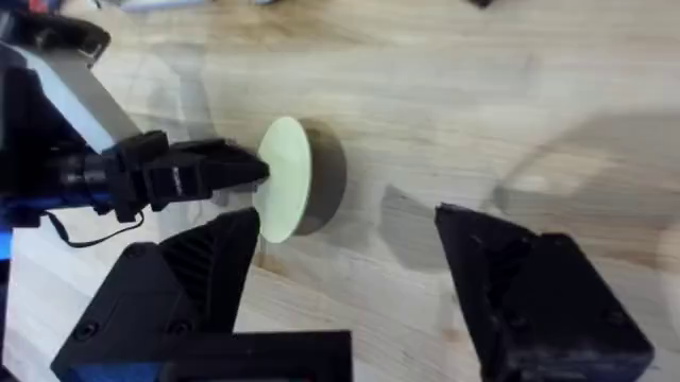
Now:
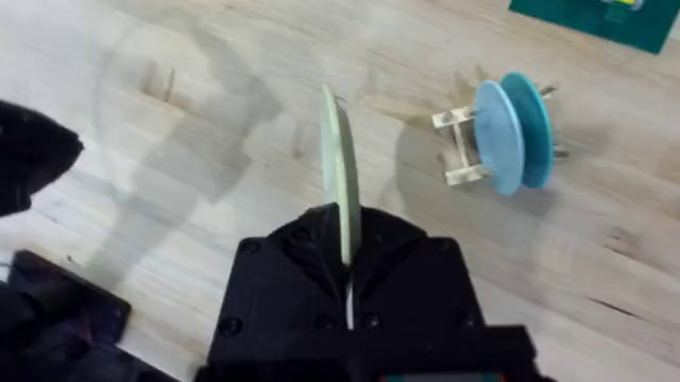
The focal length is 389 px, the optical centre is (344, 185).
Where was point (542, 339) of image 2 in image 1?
out of view
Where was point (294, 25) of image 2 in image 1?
[406, 137]
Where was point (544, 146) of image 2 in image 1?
out of view
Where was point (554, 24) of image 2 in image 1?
out of view
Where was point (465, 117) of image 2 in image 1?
out of view
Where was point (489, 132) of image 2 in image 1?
out of view
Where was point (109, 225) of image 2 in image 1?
out of view
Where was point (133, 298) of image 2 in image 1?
out of view
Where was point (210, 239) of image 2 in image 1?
out of view
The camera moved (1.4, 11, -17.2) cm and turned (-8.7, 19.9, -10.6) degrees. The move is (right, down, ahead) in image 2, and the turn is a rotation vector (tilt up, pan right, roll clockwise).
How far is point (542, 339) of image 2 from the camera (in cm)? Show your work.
Same point in image 1: out of view, so can't triangulate
Depth ≈ 45.1 cm
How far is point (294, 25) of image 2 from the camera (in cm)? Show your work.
Same point in image 1: (406, 137)
Lens distortion: small
Corrected for the turn = (406, 137) rotated by (8.7, -19.9, 10.6) degrees = (284, 75)
Disparity in y = 75 - 25 = 50 px
Pixels from centre = 75 - 185 = -110 px
Depth = (focal length * move down - pixels from centre * move ahead) / disparity = (389 * 11 - (-110) * (-17.2)) / 50 = (4279 - 1892) / 50 = 2387 / 50 = 47.7 cm
